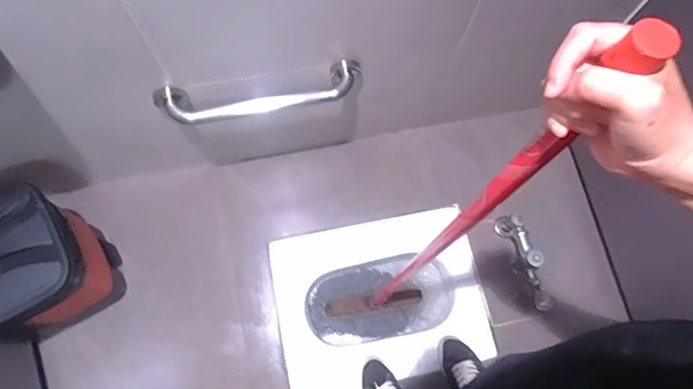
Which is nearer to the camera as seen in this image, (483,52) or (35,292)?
(35,292)

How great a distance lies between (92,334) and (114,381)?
5.14 inches

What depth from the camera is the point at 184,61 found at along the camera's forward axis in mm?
950

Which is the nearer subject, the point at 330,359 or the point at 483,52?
the point at 483,52

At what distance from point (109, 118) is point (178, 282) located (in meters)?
0.464

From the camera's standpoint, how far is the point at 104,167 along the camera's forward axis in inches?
50.31

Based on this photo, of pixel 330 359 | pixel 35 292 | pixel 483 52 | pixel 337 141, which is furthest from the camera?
pixel 337 141

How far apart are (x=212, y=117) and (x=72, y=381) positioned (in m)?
0.757

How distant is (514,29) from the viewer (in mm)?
1076

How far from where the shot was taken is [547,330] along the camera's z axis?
4.294 feet

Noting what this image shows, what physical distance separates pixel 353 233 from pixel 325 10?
0.623 metres

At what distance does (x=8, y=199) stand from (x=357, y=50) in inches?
31.24

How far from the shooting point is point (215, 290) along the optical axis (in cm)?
129.9

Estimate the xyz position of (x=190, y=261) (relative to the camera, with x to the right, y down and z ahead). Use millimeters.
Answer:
(-422, 180, 1314)

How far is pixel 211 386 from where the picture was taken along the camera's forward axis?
3.969 ft

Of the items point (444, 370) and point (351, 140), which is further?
point (351, 140)

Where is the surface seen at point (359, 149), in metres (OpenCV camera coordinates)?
(0.038, -0.131, 1.427)

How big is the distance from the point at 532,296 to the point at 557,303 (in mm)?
64

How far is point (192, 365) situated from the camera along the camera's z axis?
48.24 inches

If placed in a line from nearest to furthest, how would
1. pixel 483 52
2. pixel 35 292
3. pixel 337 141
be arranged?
pixel 35 292 < pixel 483 52 < pixel 337 141

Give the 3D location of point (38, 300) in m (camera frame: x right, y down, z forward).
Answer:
(-0.618, 0.213, 0.975)

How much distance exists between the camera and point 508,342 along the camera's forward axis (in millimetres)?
1285

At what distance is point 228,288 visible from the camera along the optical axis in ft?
4.284
